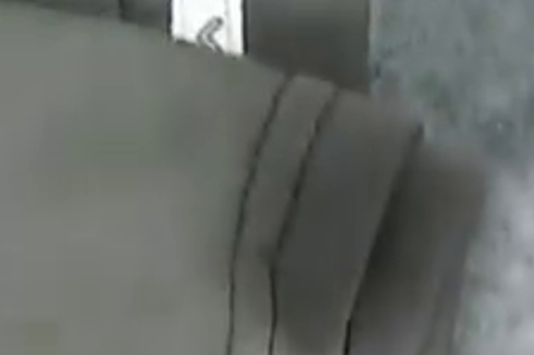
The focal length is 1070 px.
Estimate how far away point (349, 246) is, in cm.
17.3
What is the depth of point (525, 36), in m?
0.169
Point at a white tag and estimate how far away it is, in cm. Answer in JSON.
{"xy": [201, 5], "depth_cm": 16.8}
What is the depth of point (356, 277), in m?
0.175
